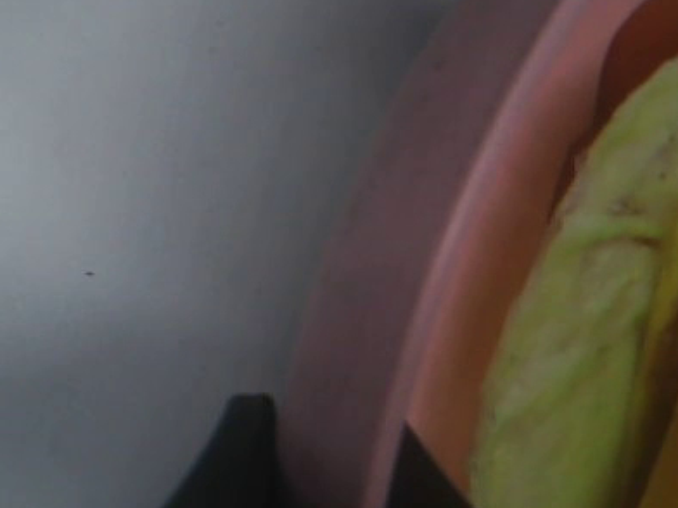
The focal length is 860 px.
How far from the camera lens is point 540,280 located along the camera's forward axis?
4.83 inches

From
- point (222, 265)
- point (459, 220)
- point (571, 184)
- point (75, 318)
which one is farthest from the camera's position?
point (222, 265)

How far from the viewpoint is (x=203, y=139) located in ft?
0.707

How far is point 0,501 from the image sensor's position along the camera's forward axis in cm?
20.8

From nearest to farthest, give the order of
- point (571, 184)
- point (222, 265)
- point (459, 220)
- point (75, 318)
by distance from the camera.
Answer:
point (459, 220) → point (571, 184) → point (75, 318) → point (222, 265)

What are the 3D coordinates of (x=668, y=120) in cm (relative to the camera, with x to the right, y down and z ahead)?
(4.6, -1.9, 12.3)

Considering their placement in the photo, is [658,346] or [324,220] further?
[324,220]

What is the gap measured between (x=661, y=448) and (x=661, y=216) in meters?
0.032

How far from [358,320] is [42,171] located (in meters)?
0.127

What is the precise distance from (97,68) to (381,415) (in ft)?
0.449

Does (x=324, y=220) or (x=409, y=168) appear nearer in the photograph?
(x=409, y=168)

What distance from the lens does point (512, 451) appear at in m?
0.123

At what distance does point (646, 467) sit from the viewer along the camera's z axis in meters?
0.125

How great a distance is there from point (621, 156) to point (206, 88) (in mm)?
118

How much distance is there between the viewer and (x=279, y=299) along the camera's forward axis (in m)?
0.245

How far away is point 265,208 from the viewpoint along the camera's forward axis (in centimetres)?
23.3

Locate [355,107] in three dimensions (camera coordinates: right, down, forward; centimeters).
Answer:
(0.5, -4.1, 24.2)

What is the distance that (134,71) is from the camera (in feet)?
0.653

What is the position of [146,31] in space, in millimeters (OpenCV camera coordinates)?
(-45, -52, 198)

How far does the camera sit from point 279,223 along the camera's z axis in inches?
9.36

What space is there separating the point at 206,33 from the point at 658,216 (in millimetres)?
124

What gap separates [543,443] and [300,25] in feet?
0.451
